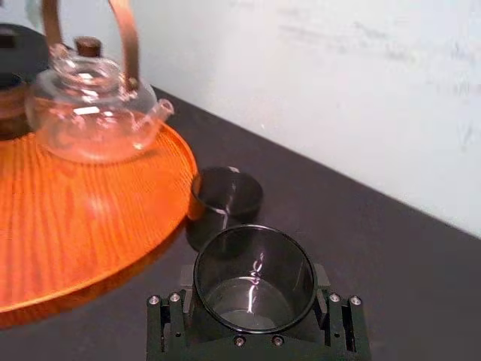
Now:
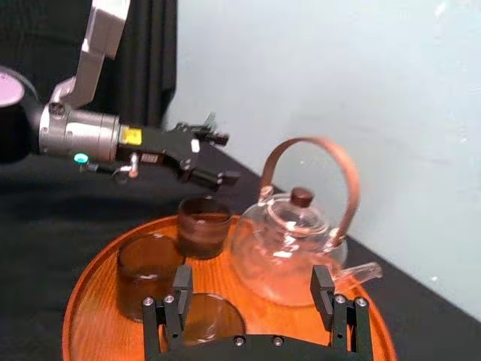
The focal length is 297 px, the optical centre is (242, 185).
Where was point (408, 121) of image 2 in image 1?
out of view
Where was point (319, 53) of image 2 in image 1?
out of view
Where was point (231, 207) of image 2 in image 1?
hidden
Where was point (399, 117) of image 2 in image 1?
out of view
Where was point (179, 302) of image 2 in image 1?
on the gripper
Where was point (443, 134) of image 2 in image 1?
out of view
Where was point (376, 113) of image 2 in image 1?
out of view
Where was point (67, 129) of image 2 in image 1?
out of view
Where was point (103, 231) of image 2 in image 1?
out of view
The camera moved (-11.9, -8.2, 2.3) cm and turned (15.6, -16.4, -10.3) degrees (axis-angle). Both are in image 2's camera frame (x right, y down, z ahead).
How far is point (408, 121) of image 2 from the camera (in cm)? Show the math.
Same point in image 1: out of view, so can't triangulate
Estimated depth ≈ 44.6 cm
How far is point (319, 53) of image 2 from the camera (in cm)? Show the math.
Same point in image 1: out of view, so can't triangulate
Estimated depth ≈ 55.2 cm
